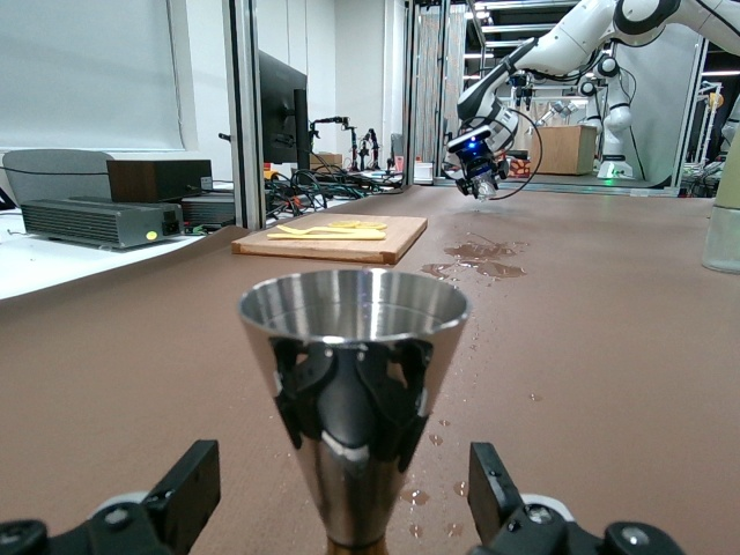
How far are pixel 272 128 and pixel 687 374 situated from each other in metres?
1.303

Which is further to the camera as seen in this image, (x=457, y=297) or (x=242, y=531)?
(x=242, y=531)

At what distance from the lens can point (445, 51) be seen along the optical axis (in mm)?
2252

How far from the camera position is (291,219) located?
0.949 m

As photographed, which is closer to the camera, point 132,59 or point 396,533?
point 396,533

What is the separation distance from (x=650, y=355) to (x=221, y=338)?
0.333 metres

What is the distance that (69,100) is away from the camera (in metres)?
2.275

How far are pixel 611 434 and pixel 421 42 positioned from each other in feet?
6.190

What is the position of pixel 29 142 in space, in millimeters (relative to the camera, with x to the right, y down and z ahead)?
(-1629, -662, 2102)

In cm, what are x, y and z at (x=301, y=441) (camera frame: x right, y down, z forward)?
(-1.5, 3.4, 9.5)

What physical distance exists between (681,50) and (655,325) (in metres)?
2.565

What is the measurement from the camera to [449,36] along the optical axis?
7.731ft

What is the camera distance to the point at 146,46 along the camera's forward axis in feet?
8.901

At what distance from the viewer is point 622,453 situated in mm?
226

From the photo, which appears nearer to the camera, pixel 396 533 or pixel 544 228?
pixel 396 533

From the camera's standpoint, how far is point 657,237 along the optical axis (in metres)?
0.821

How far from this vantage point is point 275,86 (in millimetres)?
1348

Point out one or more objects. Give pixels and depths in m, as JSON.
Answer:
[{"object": "cup", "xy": [352, 382], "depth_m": 0.082}]
